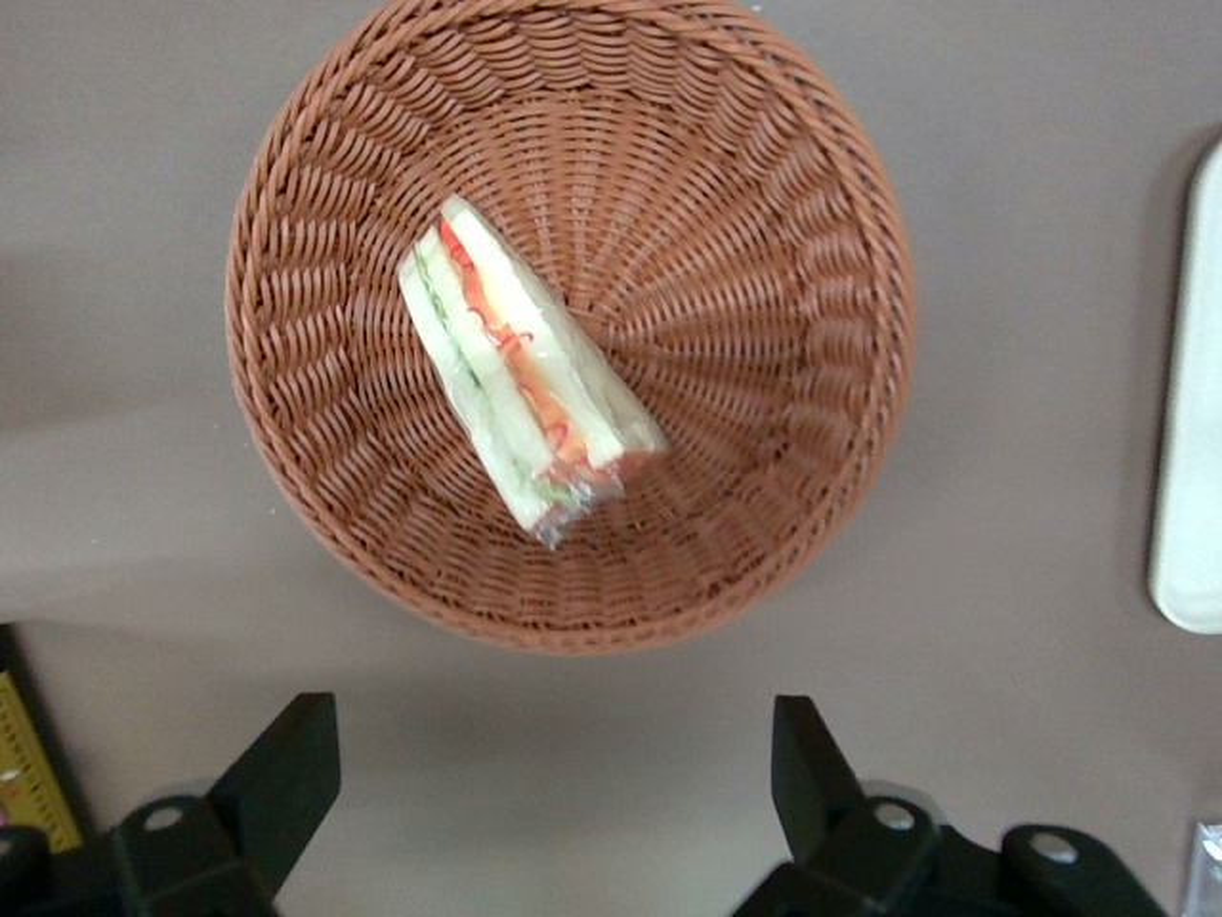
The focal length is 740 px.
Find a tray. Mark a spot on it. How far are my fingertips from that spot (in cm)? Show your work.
Where the fingertips would meet: pixel (561, 706), depth ≈ 16.3 cm
Tray: pixel (1192, 423), depth ≈ 37.6 cm
Ahead = object depth - fingertip depth = 37.6 - 16.3 = 21.3 cm
Right of the fingertips ≈ 30.7 cm
Down from the fingertips ≈ -7.6 cm
Total distance = sqrt(ahead^2 + right^2 + down^2) = sqrt(21.3^2 + 30.7^2 + (-7.6)^2) = 38.1 cm
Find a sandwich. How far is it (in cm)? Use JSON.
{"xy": [520, 367], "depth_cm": 27.3}
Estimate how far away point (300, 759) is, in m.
0.130
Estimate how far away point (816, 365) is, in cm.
34.8
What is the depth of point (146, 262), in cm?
35.7
